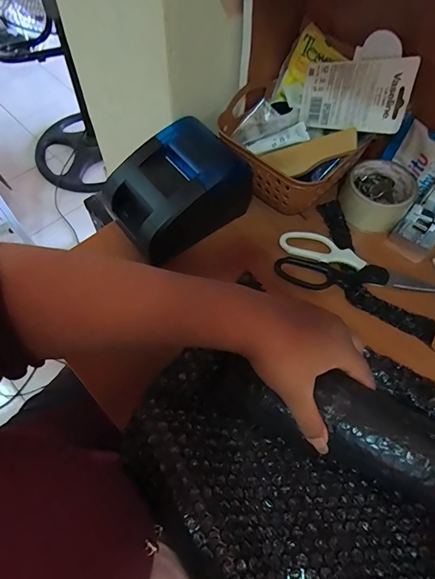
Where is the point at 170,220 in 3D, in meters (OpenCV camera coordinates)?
(-0.051, -0.075, 0.401)

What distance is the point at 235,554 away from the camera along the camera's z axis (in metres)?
0.293

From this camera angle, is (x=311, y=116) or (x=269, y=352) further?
(x=311, y=116)

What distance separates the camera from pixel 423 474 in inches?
11.54

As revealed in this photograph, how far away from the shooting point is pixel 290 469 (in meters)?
0.340

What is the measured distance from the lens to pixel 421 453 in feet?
0.969

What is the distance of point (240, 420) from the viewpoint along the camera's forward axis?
1.188 ft

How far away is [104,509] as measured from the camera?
10.95 inches

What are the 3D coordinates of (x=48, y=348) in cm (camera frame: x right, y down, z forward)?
(-13.7, 4.8, 30.0)

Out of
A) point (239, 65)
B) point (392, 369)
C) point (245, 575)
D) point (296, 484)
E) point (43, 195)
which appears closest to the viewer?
point (245, 575)

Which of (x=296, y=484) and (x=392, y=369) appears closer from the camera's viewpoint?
(x=296, y=484)

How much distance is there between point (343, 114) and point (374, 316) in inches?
9.61

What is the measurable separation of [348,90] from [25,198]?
58.46 inches

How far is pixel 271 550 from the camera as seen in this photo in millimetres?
309

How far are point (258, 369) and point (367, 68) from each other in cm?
35.8

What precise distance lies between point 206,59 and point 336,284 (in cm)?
30.4

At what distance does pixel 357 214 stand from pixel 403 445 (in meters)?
0.287

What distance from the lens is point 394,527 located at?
320mm

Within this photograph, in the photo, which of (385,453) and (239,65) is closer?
(385,453)

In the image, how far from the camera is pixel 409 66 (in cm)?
37.9

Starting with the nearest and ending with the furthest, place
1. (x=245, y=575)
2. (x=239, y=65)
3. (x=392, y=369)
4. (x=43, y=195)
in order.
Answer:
(x=245, y=575) < (x=392, y=369) < (x=239, y=65) < (x=43, y=195)

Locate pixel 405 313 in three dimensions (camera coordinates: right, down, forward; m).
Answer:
(0.215, 0.028, 0.422)

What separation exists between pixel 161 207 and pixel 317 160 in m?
0.203
